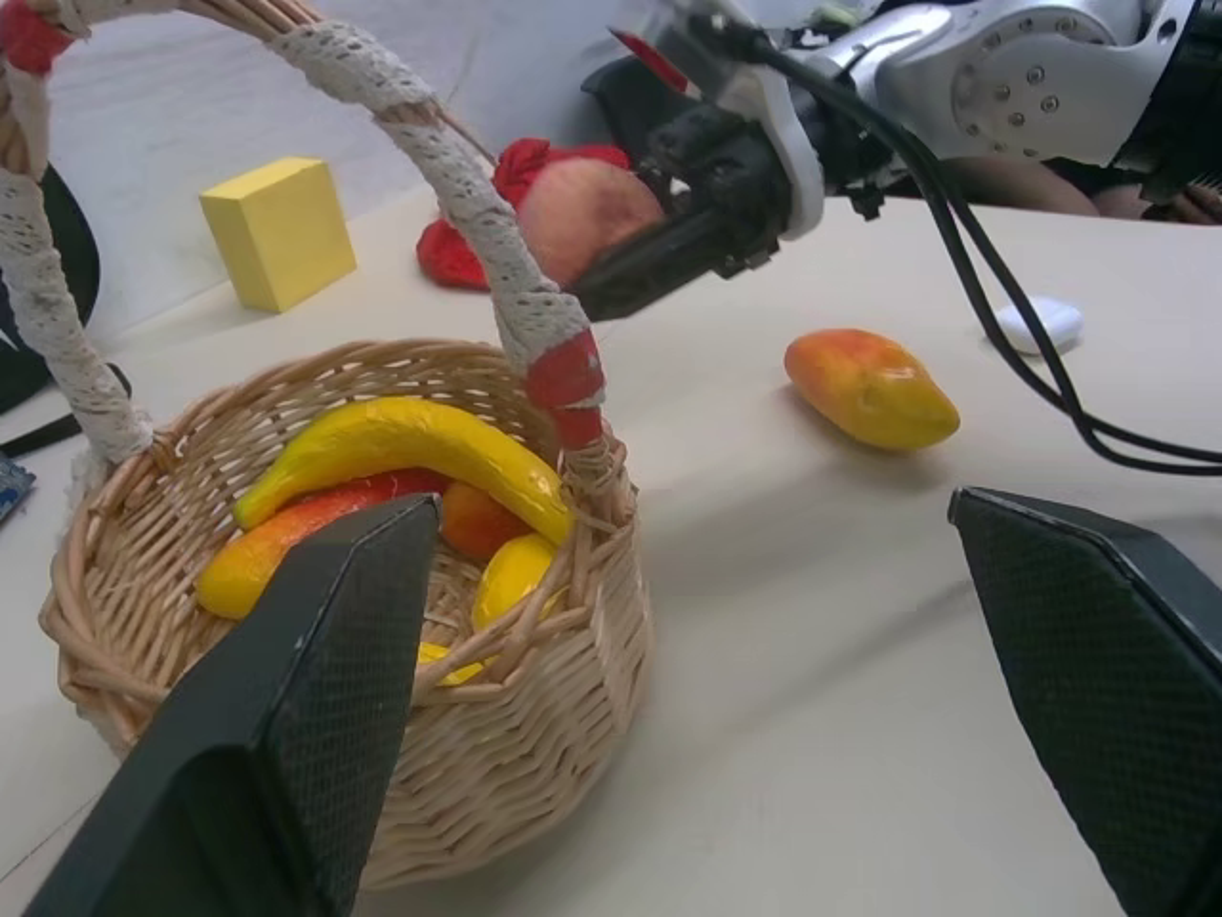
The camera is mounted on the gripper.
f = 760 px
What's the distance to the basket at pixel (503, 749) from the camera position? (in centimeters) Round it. ~21 centimeters
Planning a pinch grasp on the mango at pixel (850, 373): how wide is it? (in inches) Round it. ~2 inches
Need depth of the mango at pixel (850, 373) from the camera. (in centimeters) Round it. ~41 centimeters
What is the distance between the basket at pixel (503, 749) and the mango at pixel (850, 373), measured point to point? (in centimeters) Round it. ~28 centimeters
